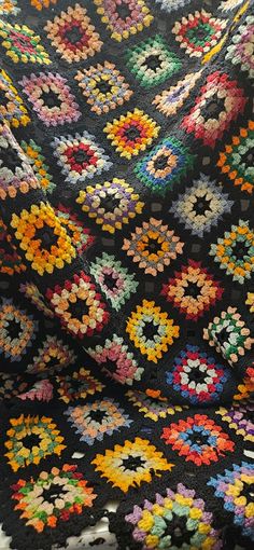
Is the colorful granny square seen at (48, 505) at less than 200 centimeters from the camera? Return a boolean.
true
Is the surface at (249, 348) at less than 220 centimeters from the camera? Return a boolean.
true
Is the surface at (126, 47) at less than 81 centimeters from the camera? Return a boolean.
false
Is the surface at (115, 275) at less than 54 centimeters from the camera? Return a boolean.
false
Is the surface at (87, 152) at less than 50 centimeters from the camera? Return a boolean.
false
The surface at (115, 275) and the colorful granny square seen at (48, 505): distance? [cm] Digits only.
36
